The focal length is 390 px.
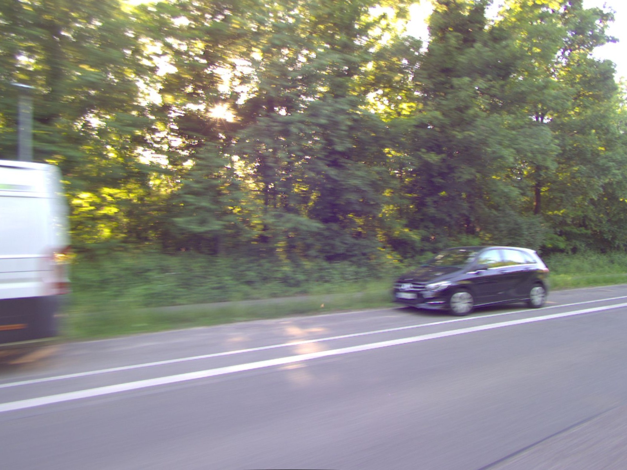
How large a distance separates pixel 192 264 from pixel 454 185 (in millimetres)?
12793

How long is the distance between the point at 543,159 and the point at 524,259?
10.2 m

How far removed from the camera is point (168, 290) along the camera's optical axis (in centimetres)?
1080

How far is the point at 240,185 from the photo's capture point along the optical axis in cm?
1434

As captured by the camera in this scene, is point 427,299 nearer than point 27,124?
Yes

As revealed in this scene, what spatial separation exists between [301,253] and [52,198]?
11579 millimetres

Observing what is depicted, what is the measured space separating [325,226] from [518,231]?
12728 millimetres

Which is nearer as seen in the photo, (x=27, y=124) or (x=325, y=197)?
(x=27, y=124)

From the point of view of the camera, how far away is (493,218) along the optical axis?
73.1 feet

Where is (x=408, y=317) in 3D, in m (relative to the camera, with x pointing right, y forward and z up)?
(2.02, 8.30, -1.67)

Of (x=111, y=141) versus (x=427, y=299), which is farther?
(x=111, y=141)

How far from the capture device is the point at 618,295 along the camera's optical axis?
12.2 metres

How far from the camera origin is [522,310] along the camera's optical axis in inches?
367

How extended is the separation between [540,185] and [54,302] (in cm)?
3016

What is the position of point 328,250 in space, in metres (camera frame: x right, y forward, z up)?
(0.60, 15.56, -0.58)

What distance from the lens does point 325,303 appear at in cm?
957

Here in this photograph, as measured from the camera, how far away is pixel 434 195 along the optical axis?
723 inches

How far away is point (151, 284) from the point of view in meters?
10.3

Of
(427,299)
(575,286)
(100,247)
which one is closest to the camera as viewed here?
(427,299)

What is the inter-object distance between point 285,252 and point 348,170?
3.84 meters

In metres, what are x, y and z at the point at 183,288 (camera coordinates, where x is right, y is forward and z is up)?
(-3.92, 11.43, -1.54)

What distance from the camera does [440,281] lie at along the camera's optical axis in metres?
8.82

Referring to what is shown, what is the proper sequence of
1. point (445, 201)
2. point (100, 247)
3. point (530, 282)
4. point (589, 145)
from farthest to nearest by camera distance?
point (589, 145)
point (445, 201)
point (100, 247)
point (530, 282)
